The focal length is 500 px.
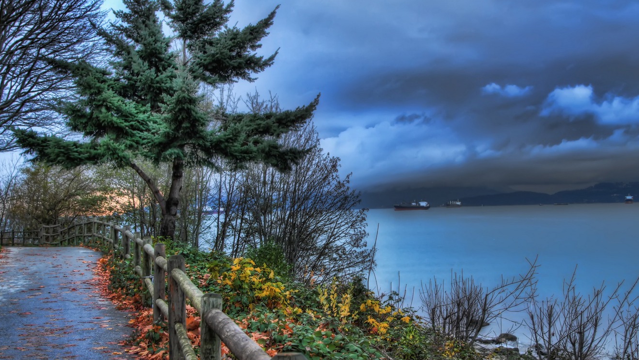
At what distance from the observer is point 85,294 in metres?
11.1

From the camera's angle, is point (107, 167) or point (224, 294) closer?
point (224, 294)

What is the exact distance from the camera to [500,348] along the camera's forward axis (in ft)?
38.8

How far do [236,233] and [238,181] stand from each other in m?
2.29

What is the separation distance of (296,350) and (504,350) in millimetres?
10617

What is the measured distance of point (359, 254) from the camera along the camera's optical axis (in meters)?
19.3

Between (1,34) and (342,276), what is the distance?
18.6 m

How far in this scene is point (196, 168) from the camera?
79.8 feet

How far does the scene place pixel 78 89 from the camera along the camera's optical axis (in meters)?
16.4

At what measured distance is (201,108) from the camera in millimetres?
21538

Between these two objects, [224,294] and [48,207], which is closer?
[224,294]

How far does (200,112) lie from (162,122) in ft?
4.54

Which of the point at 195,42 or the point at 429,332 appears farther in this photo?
the point at 195,42

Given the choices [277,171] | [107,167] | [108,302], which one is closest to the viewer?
[108,302]

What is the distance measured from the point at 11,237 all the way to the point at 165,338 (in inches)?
1187

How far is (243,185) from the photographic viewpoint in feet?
65.4

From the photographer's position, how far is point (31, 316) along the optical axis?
8.91 meters

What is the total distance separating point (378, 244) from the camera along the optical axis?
57.8 m

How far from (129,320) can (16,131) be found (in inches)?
379

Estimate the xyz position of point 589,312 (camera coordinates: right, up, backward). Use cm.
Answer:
(659, -323, -1186)

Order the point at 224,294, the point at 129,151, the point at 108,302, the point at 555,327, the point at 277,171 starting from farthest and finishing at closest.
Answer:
the point at 277,171 > the point at 129,151 > the point at 555,327 > the point at 108,302 > the point at 224,294

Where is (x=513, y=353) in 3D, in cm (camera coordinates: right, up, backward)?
(524, -469, -1318)

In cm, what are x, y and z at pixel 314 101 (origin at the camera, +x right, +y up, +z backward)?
(-18, 299, -1890)
